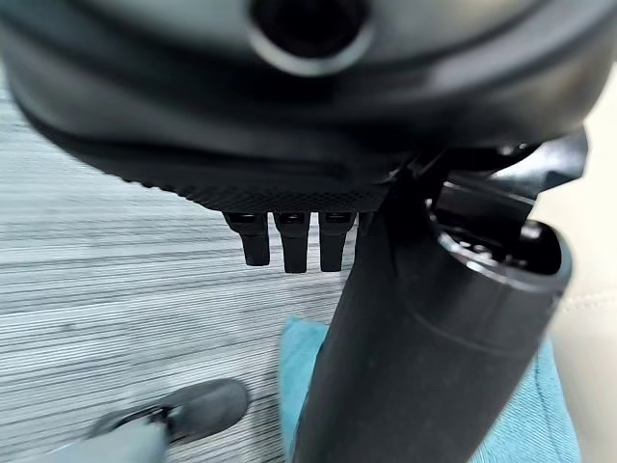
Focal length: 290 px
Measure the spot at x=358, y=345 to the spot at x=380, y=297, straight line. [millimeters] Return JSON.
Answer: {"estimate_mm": 16}
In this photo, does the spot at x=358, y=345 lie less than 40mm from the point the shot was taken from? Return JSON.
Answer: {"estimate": false}
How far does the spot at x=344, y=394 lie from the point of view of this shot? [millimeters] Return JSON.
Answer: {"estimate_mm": 80}
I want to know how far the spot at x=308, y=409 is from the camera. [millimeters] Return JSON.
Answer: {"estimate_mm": 99}
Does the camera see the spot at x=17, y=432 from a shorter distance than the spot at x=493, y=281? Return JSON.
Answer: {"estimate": false}
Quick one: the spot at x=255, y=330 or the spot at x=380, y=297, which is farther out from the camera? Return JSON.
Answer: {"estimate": "spot at x=255, y=330"}
